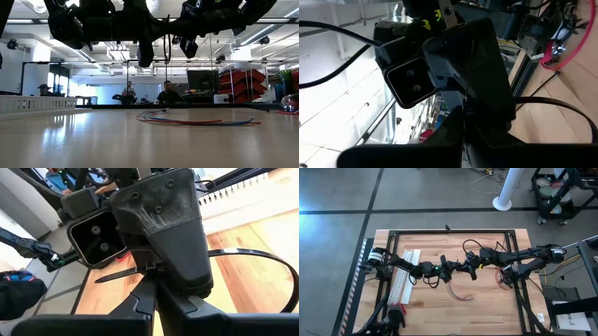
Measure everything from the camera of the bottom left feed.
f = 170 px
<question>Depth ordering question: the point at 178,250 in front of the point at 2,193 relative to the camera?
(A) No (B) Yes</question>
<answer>(B)</answer>
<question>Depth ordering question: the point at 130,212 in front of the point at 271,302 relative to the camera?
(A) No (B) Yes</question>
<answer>(B)</answer>
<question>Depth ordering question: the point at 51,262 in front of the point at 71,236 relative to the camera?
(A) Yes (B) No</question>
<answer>(B)</answer>
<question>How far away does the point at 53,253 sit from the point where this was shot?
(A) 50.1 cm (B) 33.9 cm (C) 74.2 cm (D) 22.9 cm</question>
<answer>(C)</answer>
